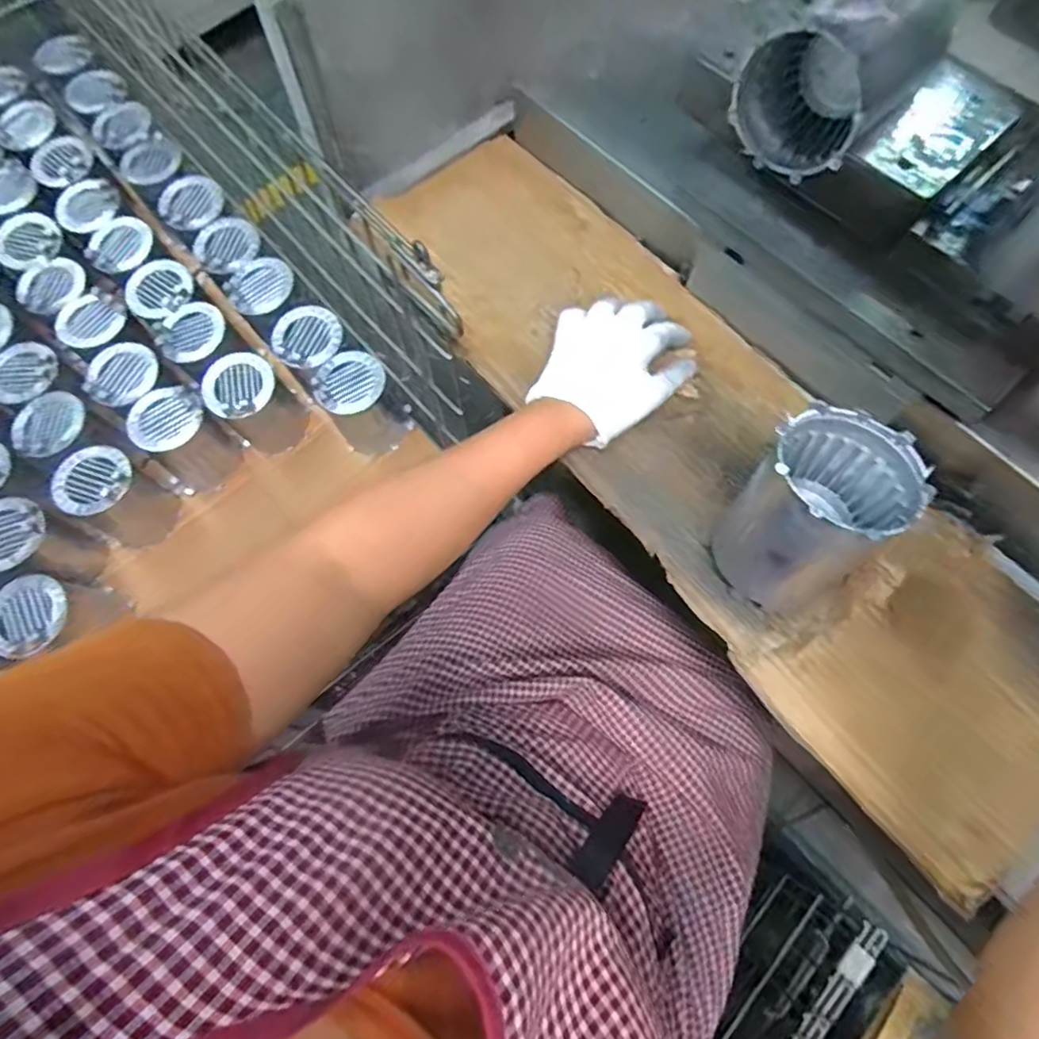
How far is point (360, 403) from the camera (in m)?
0.738
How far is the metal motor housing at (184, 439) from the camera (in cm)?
76.4
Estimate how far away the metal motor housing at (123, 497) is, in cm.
73.6
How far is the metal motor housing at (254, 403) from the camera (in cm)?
78.1
